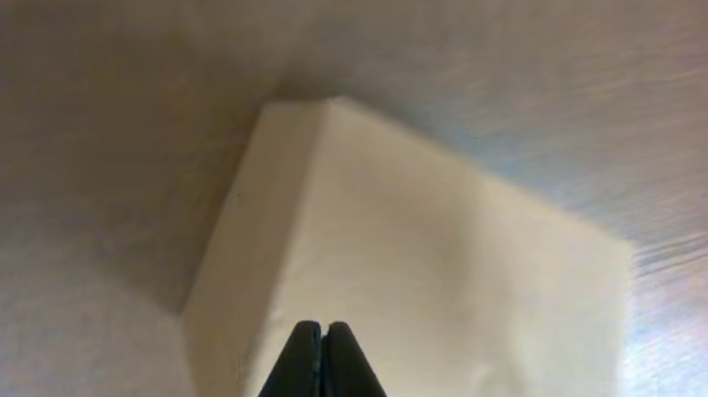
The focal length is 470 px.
Input: How far is the box near x=448, y=276 located from the surface at x=15, y=195, in centimeters? Roughly is fine. Just the number.
Output: 21
Input: Estimate the camera's range to the box near x=448, y=276. Answer in centimeters. Roughly is fine. Just the number.
Output: 19
Input: I want to know how far the surface at x=403, y=90 is from the surface at x=351, y=378. Answer in centimeters. Roughly is fine. Just the number.
Output: 25
Input: What's the z-distance of the surface at x=15, y=195 from the camera, in centimeters? Roughly is fine. Just the number.
Output: 22
Input: distance the surface at x=700, y=344 and the surface at x=575, y=387
Answer in centimeters. Roughly is fine. Just the number.
Output: 37
Input: depth of the surface at x=181, y=228
Answer in centimeters. Roughly is fine. Just the number.
Output: 25
Input: How much further away from here is the surface at x=700, y=344 than the surface at x=403, y=90, in centimeters? Roughly is fine. Just the number.
Output: 20
Input: Can you tell how far the surface at x=337, y=13 is from the camera, in centimeters? Roughly is fine. Just the number.
Output: 27
